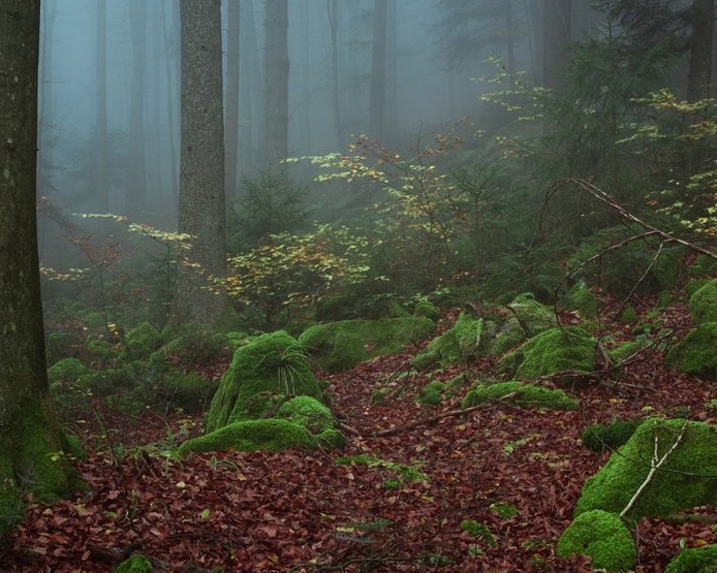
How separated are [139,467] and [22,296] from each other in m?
1.60

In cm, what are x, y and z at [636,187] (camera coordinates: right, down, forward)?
(421, -152, 1219)

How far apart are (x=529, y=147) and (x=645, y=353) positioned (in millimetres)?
6605

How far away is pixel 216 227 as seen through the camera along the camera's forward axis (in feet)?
38.5

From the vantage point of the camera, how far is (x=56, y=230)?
31.3 m

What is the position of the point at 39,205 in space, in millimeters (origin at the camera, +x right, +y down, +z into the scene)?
(-8620, -2179, 20697)

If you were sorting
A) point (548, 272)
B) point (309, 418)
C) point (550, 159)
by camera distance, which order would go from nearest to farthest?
1. point (309, 418)
2. point (548, 272)
3. point (550, 159)

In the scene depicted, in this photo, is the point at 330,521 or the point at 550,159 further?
the point at 550,159

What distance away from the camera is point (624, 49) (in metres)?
13.2

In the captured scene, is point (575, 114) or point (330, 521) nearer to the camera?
point (330, 521)

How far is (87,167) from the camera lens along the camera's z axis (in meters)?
38.4

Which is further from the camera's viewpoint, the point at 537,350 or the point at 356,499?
the point at 537,350

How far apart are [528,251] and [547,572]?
23.9ft

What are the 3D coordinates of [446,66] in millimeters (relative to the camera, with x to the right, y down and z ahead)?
(3931, -9920, 35372)

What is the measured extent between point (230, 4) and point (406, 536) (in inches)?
1063

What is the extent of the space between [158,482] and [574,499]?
2.87m

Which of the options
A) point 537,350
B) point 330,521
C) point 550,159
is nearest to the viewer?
point 330,521

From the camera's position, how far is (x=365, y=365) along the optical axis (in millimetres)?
10251

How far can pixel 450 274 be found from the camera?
40.3 feet

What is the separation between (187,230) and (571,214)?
5917mm

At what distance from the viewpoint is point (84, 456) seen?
5.10m

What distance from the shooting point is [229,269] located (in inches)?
486

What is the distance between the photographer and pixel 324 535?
494cm
